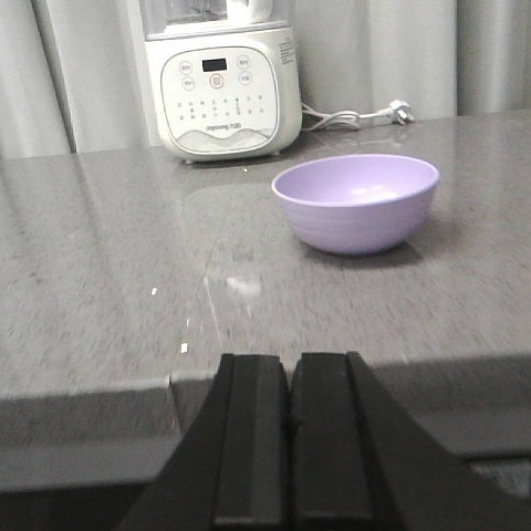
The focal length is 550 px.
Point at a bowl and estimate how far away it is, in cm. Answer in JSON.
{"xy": [345, 188], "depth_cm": 50.8}
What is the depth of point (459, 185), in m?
0.581
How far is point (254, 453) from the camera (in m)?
0.083
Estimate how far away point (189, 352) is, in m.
0.344
